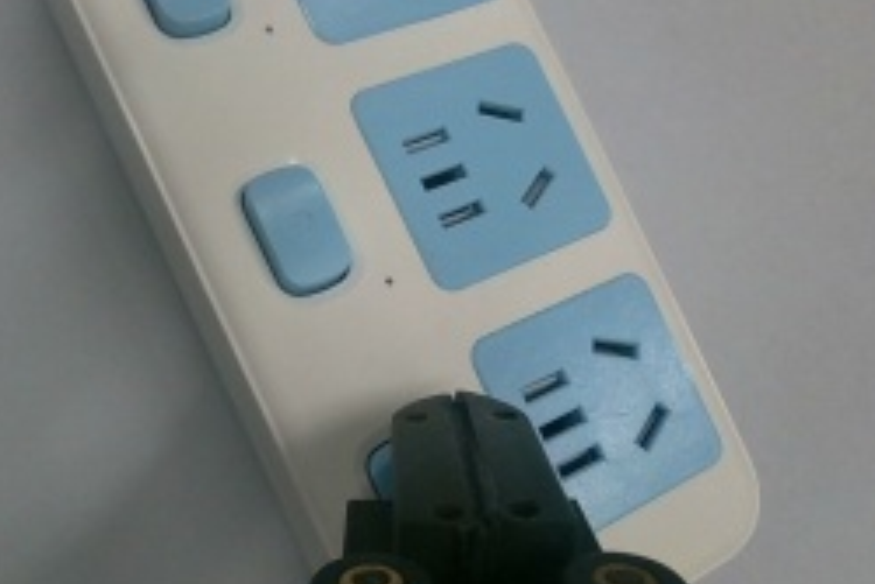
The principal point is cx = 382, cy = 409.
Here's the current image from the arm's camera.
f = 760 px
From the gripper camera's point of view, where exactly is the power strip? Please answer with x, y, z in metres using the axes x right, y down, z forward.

(0.000, -0.032, 0.117)

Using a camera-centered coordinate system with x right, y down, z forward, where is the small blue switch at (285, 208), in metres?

(-0.014, -0.030, 0.113)

